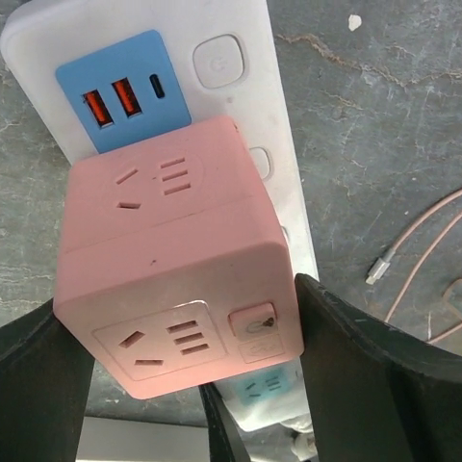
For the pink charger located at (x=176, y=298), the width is 58mm.
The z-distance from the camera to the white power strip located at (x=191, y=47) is 133mm.
